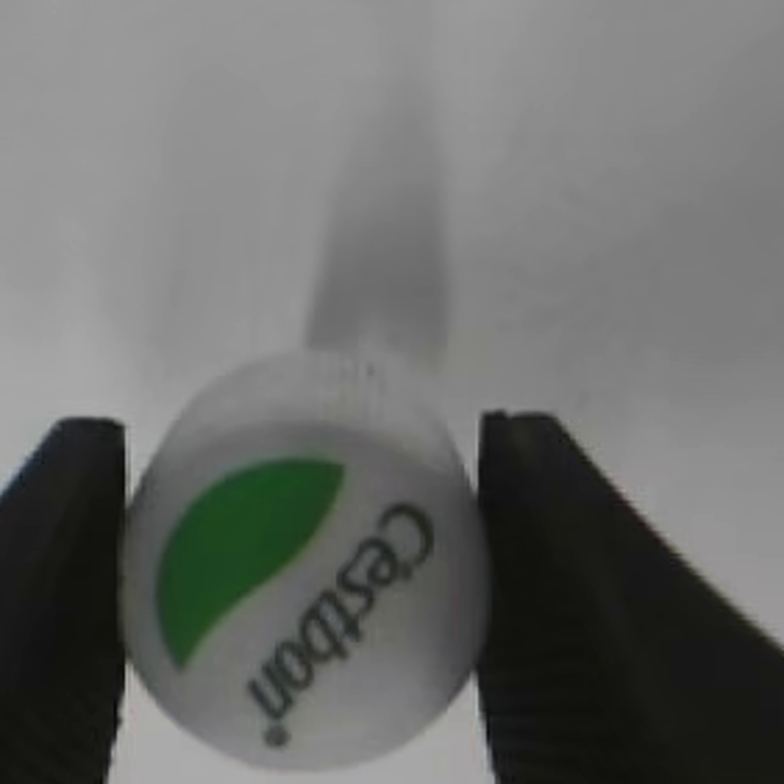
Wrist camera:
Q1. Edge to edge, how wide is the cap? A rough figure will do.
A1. 3 centimeters

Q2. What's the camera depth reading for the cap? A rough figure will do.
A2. 11 centimeters

